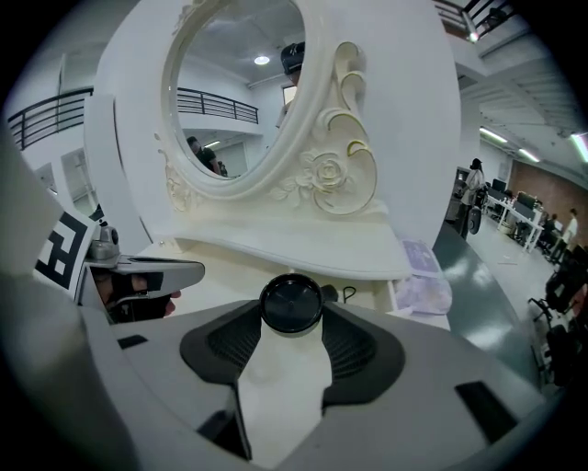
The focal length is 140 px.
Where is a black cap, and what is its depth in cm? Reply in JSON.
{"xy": [290, 304], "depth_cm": 8.8}
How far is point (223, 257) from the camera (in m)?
0.36
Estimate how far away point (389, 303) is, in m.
0.14
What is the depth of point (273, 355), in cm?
15.3
